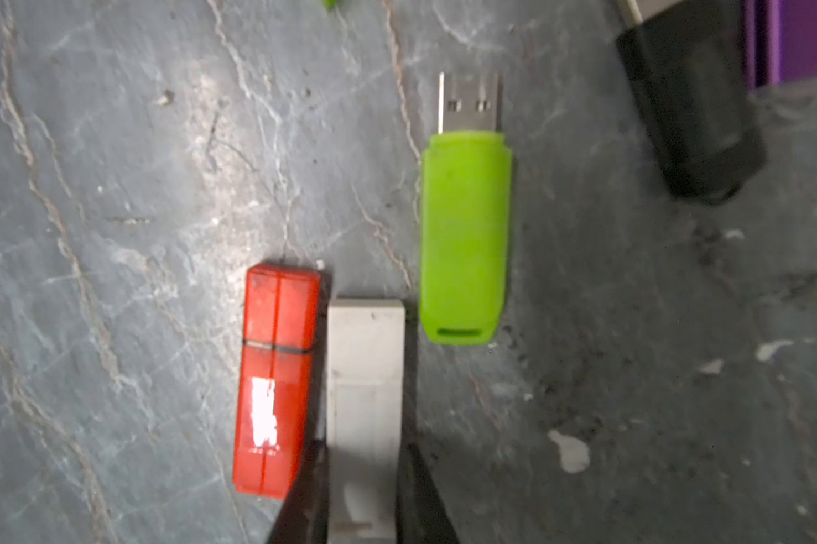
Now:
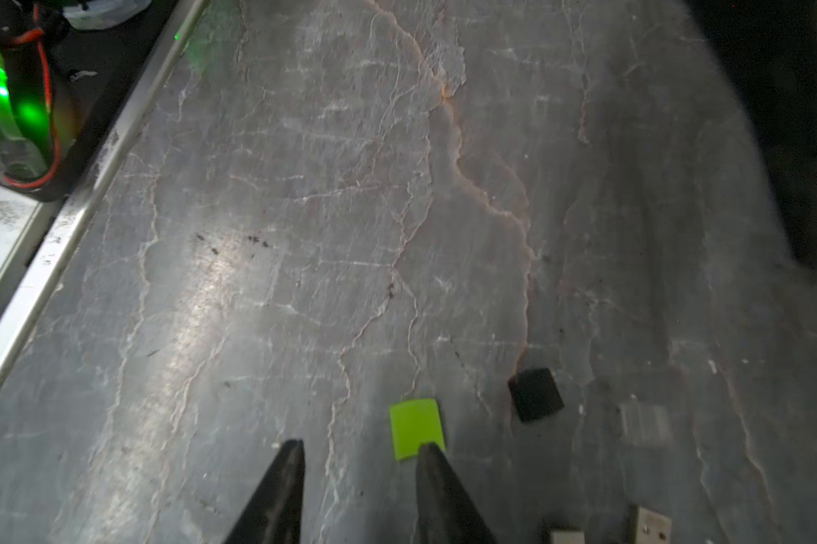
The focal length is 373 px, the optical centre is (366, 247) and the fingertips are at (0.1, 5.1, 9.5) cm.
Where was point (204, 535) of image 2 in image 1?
[143, 252]
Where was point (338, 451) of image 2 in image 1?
[248, 56]
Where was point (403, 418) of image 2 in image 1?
out of view
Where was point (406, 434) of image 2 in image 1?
out of view
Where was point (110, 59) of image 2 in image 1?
out of view
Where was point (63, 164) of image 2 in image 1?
out of view
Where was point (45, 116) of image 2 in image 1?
out of view
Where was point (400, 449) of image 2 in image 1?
out of view
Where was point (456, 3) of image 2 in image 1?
out of view
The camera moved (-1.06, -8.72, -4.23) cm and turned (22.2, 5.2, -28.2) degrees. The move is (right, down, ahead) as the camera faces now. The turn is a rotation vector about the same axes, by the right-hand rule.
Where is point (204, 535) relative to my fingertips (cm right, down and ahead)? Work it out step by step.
Same point in image 1: (143, 252)
Lens distortion: small
Without the rotation = (143, 252) rotated by (-22.2, -5.2, 28.2) degrees = (80, 274)
Shift in y = 274 - 535 = -261 px
Pixels from centre = 274 - 247 = 27 px
Depth = (focal length × move down - pixels from centre × move ahead) / shift = (373 × (-8.72) - 27 × (-4.23)) / (-261) = (-3252.56 - (-114.21)) / (-261) = -3138.35 / (-261) = 12.0 cm
Right of the camera ≈ -5.2 cm
Down from the camera ≈ 8.7 cm
From the fingertips = (right, down, depth) - fingertips = (-5.2, 8.7, 12.0) - (0.1, 5.1, 9.5) = (-5.3, 3.6, 2.5) cm
Would closing now pinch that exact spot? no
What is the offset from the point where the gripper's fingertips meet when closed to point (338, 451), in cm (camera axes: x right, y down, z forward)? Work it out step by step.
Same point in image 1: (248, 56)
Lens distortion: small
Without the rotation = (248, 56) rotated by (-22.2, -5.2, 28.2) degrees = (290, 172)
Shift in y = 172 - 451 = -279 px
Pixels from centre = 172 - 247 = -75 px
Depth = (focal length × move down - pixels from centre × move ahead) / shift = (373 × (-8.72) - (-75) × (-4.23)) / (-279) = (-3252.56 - 317.25) / (-279) = -3569.81 / (-279) = 12.8 cm
Right of the camera ≈ -1.0 cm
Down from the camera ≈ 6.5 cm
From the fingertips = (right, down, depth) - fingertips = (-1.0, 6.5, 12.8) - (0.1, 5.1, 9.5) = (-1.1, 1.4, 3.3) cm
Would closing now pinch that exact spot? no
